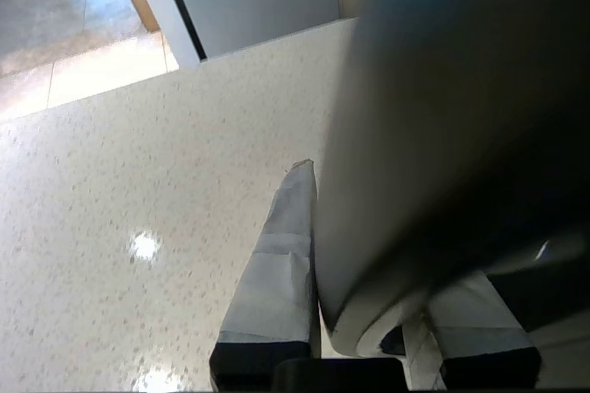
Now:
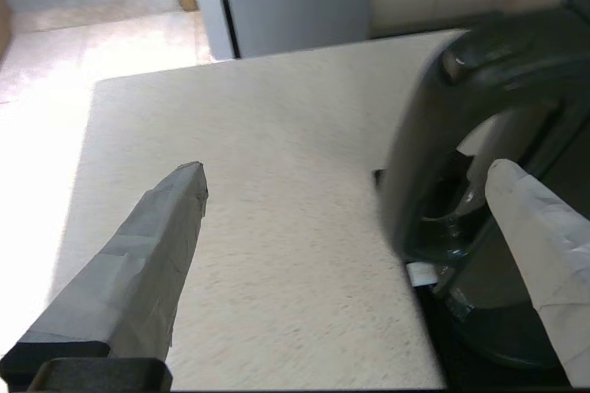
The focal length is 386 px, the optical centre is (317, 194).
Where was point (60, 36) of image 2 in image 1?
[25, 77]
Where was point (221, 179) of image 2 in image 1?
[145, 220]
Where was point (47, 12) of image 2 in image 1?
[10, 55]
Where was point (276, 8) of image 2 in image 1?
[232, 10]
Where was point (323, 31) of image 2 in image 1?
[288, 27]
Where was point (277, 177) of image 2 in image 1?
[215, 207]
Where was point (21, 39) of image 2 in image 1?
out of view
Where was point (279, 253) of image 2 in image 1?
[220, 311]
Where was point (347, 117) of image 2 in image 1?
[299, 115]
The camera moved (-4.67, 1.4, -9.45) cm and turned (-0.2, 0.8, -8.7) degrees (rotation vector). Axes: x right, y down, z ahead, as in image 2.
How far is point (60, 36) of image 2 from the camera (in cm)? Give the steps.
Match in image 1: (25, 77)
Lens distortion: small
Corrected for the turn = (25, 77) rotated by (0.2, -0.8, 8.7) degrees = (38, 31)
Parallax in x = 38 - 60 = -22 px
Pixels from centre = 38 - 317 = -279 px
Depth = (focal length · move right - pixels from centre · move ahead) / parallax = (386 · (-4.67) - (-279) · (-9.45)) / (-22) = (-1802.62 - 2636.55) / (-22) = -4439.17 / (-22) = 201.8 cm
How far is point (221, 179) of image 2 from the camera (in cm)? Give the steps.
Match in image 1: (145, 220)
Lens distortion: small
Corrected for the turn = (145, 220) rotated by (0.2, -0.8, 8.7) degrees = (137, 192)
Parallax in x = 137 - 221 = -84 px
Pixels from centre = 137 - 317 = -180 px
Depth = (focal length · move right - pixels from centre · move ahead) / parallax = (386 · (-4.67) - (-180) · (-9.45)) / (-84) = (-1802.62 - 1701) / (-84) = -3503.62 / (-84) = 41.7 cm
